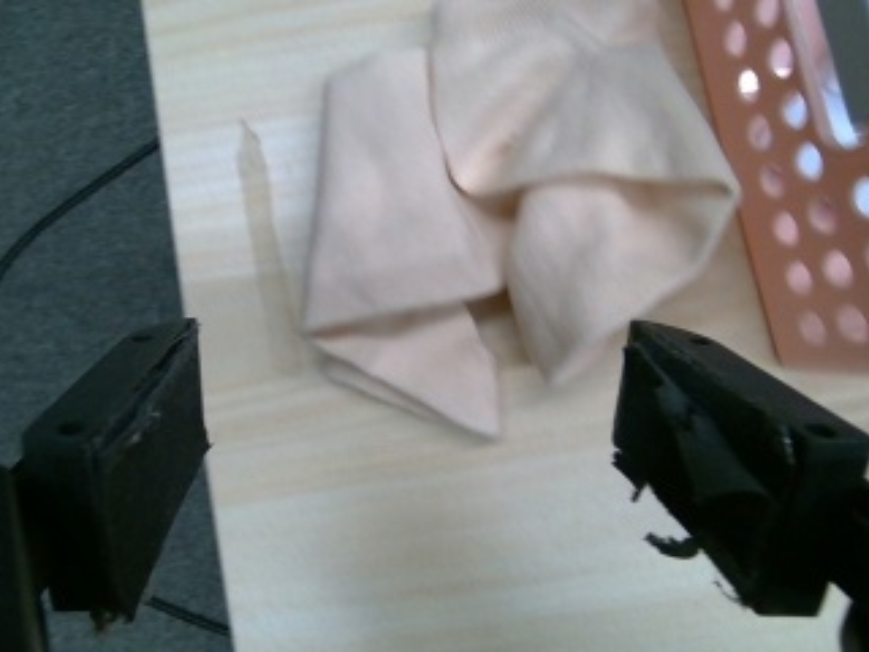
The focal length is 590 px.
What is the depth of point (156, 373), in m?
0.083
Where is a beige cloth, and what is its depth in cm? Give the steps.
Location: (536, 118)
Edges: (314, 336), (665, 58)
Apparent size = sqrt((665 - 314)^2 + (336 - 58)^2) = 448 px
Real size ≈ 13.7 cm
Distance from the camera = focal length * real size / apparent size = 590 * 13.7 / 448 = 18.0 cm
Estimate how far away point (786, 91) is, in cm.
16.1
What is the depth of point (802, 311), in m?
0.173
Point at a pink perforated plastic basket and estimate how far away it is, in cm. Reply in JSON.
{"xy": [837, 221], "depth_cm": 15.3}
